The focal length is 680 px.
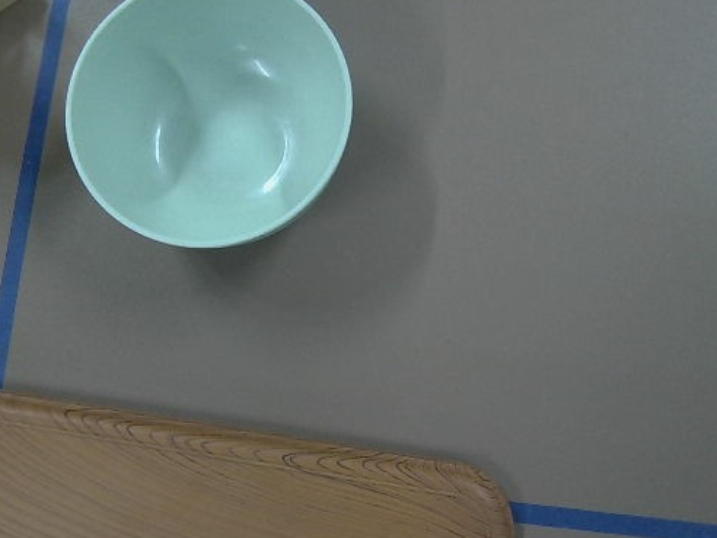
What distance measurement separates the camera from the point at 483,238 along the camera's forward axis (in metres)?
0.359

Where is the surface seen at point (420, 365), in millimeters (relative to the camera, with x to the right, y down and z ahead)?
(32, 50, 349)

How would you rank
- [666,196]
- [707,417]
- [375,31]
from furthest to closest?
[375,31]
[666,196]
[707,417]

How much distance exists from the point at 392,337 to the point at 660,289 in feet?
0.463

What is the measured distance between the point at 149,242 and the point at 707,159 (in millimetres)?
302

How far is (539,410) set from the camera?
340 millimetres

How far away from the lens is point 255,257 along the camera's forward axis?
36.6cm

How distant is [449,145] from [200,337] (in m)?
0.169

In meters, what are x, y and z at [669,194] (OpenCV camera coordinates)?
(0.165, -0.039, 0.356)

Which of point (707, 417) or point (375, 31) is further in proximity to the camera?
point (375, 31)

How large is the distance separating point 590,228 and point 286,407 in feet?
0.608

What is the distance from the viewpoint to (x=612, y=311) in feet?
1.138

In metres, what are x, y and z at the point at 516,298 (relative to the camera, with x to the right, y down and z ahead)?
(0.083, 0.015, 0.352)

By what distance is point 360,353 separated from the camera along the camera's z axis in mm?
352

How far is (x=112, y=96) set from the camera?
34.6cm

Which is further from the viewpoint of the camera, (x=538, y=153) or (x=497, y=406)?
(x=538, y=153)

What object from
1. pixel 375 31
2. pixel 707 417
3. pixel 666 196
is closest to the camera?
pixel 707 417

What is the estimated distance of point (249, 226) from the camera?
13.67 inches

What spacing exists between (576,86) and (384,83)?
0.105 meters

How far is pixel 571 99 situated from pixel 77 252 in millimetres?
281

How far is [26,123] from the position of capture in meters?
0.389

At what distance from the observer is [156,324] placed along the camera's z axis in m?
0.363
